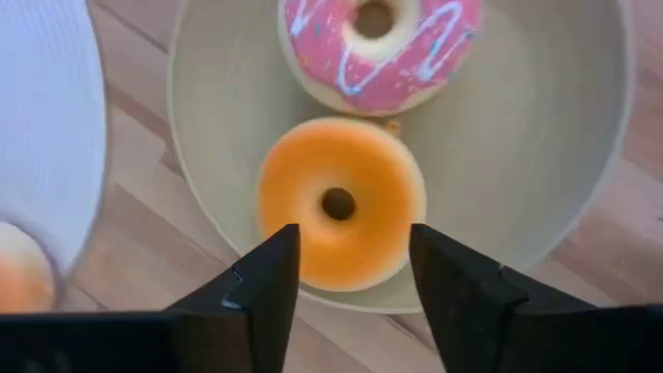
Query: Would the tiny orange donut at (342, 179) make it through a 1.5 inches-wide passage?
Result: No.
Query: which is nearer, the pink-frosted donut at (371, 77) or the beige plate
Result: pink-frosted donut
Query: Work out how far the tiny orange donut at (342, 179) is from the camera's viewpoint. In inches, please. Just the number.
Result: 5.8
